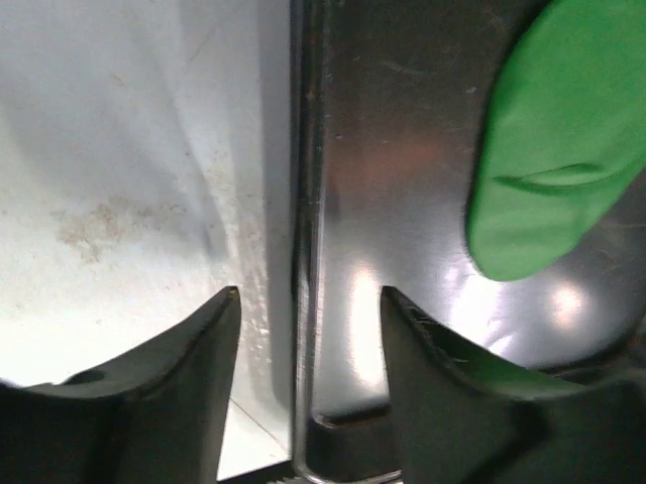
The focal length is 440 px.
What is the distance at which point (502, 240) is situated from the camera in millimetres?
187

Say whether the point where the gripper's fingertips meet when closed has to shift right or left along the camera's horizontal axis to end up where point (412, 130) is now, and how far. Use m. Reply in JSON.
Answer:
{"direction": "right", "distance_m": 0.035}

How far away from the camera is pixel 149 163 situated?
0.13m

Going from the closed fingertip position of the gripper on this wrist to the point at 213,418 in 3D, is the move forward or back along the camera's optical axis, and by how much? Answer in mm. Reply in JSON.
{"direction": "back", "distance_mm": 42}

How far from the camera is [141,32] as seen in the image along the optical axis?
0.364ft

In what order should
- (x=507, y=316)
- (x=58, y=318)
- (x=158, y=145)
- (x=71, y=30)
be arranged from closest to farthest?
(x=71, y=30) → (x=158, y=145) → (x=58, y=318) → (x=507, y=316)

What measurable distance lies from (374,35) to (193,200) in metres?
0.07

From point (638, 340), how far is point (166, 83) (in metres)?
0.30

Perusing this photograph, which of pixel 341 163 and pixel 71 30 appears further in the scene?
pixel 341 163

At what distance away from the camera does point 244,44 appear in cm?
11.9

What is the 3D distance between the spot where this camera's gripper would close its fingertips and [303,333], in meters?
0.04

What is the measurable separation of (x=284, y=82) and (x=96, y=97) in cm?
5.2

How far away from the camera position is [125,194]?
133 millimetres

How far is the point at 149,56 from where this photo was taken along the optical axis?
114 millimetres

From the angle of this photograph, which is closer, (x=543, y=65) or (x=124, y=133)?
(x=124, y=133)

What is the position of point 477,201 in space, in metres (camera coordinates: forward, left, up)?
(0.172, -0.061, 0.016)

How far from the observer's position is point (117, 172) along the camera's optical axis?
0.13 metres

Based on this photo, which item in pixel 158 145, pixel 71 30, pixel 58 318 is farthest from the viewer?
pixel 58 318

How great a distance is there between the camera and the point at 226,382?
0.407 ft

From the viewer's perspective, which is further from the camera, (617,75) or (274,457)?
(274,457)

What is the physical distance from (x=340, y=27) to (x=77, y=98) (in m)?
0.07

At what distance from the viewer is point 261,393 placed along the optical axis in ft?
0.67

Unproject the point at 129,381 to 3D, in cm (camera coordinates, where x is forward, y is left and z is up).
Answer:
(6.9, 3.1, -2.3)

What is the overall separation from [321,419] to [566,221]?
151 mm

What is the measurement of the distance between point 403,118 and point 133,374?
113mm

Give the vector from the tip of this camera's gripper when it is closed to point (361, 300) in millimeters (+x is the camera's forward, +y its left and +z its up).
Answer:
(38, -21, -7)

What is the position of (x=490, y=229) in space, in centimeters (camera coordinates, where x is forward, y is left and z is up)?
(18.2, -7.0, 0.5)
